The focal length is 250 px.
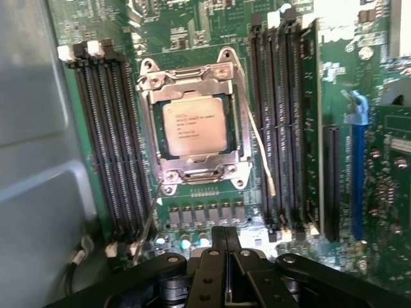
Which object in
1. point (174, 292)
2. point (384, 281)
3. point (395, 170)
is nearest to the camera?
point (174, 292)

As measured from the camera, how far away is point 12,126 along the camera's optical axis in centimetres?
13.7

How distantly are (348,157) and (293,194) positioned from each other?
0.048 metres

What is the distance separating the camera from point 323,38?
169 mm

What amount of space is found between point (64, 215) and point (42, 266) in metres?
0.037

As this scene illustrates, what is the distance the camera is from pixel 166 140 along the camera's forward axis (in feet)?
0.602

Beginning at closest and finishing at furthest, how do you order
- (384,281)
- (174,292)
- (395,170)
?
(174,292) < (395,170) < (384,281)

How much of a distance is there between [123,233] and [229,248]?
12.1 cm

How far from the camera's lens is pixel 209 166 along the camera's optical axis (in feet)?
0.613

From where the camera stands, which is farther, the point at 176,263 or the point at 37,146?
the point at 37,146

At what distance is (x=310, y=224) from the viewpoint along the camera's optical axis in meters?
0.183

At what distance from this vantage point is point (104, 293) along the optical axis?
7.7cm

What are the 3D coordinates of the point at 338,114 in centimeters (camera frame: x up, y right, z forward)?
(3.0, 9.6, 18.0)

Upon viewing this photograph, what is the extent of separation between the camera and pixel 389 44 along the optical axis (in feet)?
0.545

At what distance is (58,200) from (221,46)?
0.506 ft

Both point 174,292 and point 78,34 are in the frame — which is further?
point 78,34

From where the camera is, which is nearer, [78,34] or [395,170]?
[395,170]

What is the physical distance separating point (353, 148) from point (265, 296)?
0.150 meters

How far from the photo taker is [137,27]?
0.570 ft

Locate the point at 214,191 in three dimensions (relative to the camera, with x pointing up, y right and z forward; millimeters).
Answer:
(-27, 7, 198)

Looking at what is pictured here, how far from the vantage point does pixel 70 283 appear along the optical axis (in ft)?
0.561

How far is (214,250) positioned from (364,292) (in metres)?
0.056

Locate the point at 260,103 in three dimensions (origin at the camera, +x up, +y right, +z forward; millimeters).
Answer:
(38, 39, 178)
